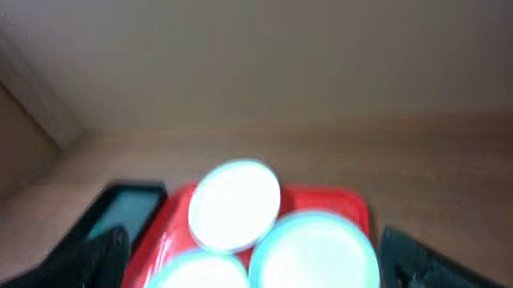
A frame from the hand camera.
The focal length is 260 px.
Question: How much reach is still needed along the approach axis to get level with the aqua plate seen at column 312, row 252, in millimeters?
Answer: 231 millimeters.

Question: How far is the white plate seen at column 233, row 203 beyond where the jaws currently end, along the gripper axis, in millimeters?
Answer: 357 millimeters.

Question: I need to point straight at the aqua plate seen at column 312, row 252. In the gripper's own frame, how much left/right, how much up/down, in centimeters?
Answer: Right 9.1 centimeters, down 25.8 centimeters.

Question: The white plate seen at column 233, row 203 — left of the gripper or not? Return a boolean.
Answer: True

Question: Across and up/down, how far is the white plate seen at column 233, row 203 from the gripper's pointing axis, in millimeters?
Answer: Left 44 millimeters, down 260 millimeters.

